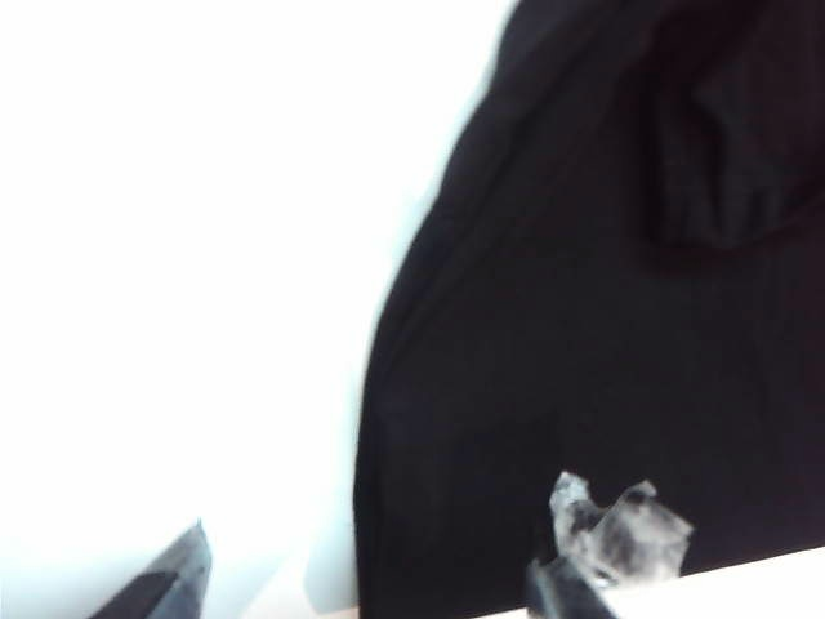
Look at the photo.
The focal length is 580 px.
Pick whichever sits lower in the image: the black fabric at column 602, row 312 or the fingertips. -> the fingertips
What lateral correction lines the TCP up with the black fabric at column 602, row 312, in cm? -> 5.8 cm right
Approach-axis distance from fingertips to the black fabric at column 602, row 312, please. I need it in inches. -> approximately 3.1 in
